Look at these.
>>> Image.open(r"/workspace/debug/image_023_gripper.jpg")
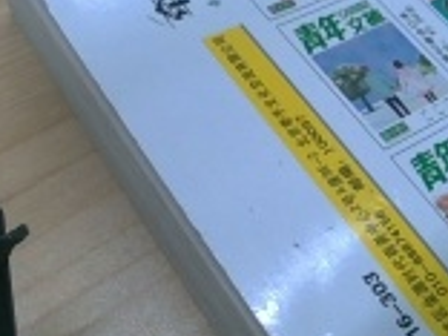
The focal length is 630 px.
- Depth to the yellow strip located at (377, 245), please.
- About 0.104m
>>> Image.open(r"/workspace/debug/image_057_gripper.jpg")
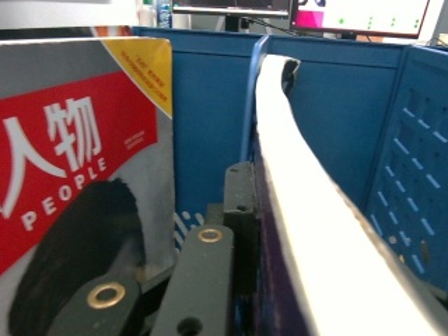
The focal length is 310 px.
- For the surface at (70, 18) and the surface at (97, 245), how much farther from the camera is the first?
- About 1.127m
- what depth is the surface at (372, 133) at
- About 0.191m
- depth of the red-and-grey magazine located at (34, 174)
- About 0.109m
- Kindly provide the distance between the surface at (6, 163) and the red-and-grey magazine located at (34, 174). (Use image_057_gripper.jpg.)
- About 0.012m
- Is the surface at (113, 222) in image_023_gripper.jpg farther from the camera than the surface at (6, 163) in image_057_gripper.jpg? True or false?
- True
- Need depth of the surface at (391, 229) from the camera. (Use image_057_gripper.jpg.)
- About 0.165m
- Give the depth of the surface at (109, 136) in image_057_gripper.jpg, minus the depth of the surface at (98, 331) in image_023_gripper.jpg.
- 0.040m
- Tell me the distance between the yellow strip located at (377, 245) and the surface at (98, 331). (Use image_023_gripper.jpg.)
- About 0.054m
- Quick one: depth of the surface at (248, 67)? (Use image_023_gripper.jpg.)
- About 0.122m
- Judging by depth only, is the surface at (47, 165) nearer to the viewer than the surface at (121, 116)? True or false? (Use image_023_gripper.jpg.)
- False
